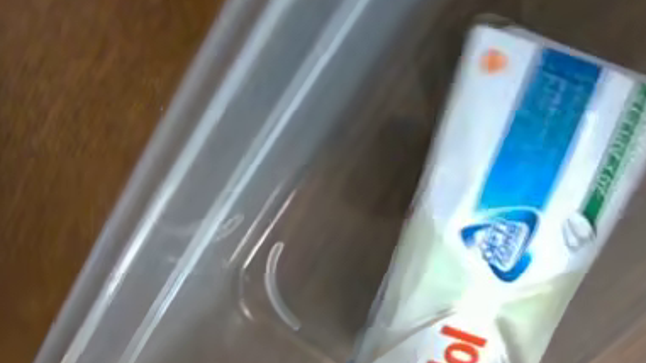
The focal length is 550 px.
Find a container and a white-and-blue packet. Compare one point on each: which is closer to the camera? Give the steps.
Container: at (168, 245), depth ≈ 18.8 cm
White-and-blue packet: at (490, 314), depth ≈ 13.4 cm
Compare the depths: 13.4 < 18.8
Closer: white-and-blue packet
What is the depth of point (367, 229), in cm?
17.5
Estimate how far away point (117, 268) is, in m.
0.195
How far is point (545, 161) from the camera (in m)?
0.122
